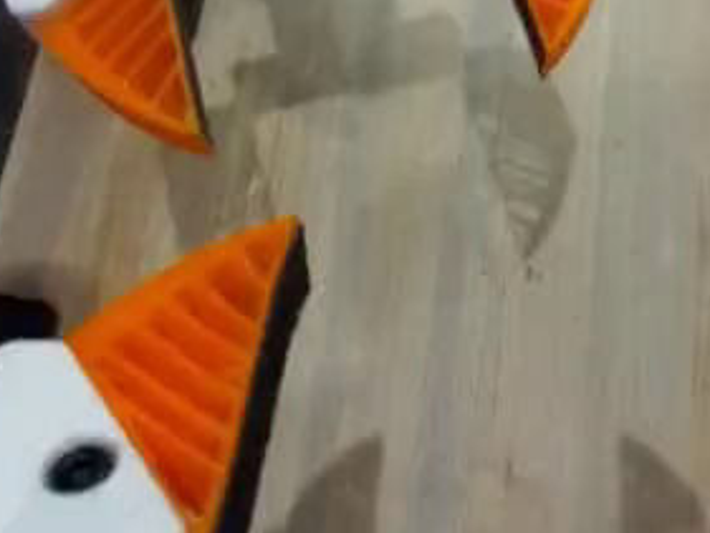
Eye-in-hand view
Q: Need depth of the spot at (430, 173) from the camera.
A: It's about 421 millimeters away.
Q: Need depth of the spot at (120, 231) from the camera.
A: It's about 429 millimeters away.
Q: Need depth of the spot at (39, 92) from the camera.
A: It's about 455 millimeters away.
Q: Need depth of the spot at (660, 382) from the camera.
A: It's about 381 millimeters away.
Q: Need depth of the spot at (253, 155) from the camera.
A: It's about 433 millimeters away.
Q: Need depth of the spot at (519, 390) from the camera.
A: It's about 387 millimeters away.
